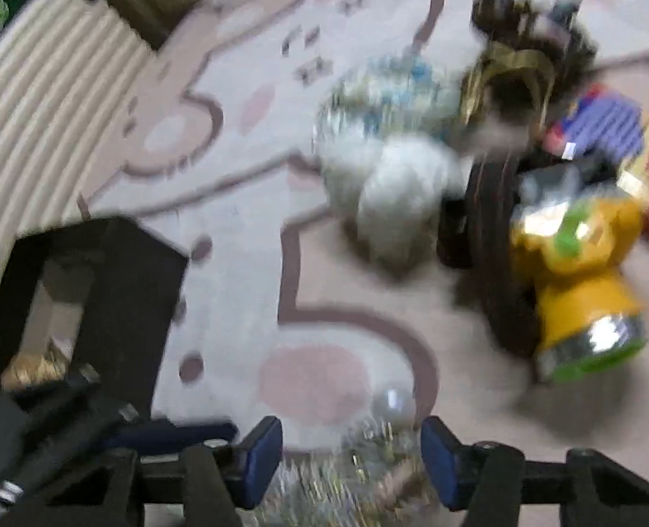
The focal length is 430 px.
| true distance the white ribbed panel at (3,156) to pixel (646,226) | 0.562 m |
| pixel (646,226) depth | 0.171 m |
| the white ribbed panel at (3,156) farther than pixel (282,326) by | 0.139 m |
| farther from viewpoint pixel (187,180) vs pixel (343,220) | pixel (187,180) |
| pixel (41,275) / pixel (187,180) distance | 0.184 m |
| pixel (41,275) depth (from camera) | 0.367 m |
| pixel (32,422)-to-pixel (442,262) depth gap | 0.060 m |
